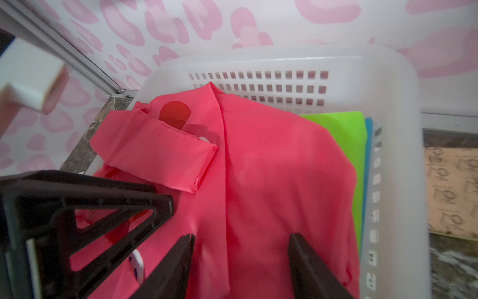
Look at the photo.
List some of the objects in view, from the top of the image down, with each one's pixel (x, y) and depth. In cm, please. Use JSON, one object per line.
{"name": "white plastic basket", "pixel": [375, 81], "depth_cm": 11.8}
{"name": "green folder", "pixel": [348, 129], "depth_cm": 11.1}

